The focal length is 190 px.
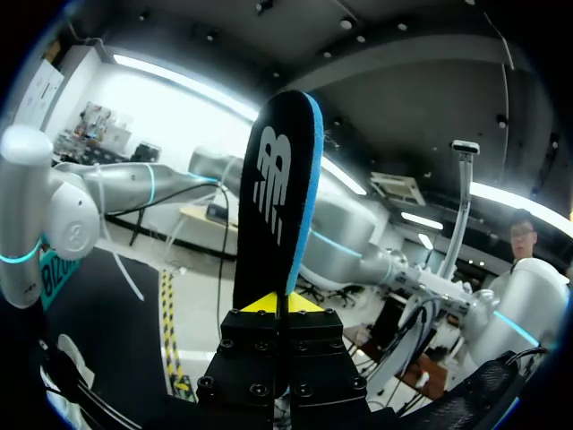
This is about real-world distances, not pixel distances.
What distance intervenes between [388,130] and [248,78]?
2.524 m

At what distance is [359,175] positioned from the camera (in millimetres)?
4169

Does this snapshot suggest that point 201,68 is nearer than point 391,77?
No

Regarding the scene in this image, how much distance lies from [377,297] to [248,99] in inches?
234.82

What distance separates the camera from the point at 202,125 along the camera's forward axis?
249.5 centimetres

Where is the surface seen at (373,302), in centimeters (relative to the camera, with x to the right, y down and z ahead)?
(236.9, 223.0, 436.3)

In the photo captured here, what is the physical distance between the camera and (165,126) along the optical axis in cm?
218.2

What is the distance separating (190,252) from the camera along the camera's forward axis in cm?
292.3

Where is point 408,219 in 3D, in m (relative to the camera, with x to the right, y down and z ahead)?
(3.515, -0.016, 4.604)

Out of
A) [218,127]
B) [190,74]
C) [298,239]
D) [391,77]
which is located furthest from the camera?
[218,127]

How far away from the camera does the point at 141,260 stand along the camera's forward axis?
188.3 centimetres

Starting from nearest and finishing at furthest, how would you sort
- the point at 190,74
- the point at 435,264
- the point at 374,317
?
the point at 190,74 → the point at 374,317 → the point at 435,264

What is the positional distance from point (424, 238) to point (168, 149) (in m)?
7.152

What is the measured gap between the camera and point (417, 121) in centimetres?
206.8

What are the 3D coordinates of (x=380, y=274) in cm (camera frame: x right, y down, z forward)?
(26.7, 15.4, 46.8)

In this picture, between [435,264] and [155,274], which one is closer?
[155,274]

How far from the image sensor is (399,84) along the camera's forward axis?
5.415 feet

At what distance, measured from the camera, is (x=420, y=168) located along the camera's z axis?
122.58 inches

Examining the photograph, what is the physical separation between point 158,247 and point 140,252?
40.8 centimetres

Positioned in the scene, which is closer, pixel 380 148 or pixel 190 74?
pixel 190 74

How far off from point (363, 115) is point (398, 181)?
1.303 m

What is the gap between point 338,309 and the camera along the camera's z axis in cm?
314.6

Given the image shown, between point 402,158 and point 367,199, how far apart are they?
1650mm
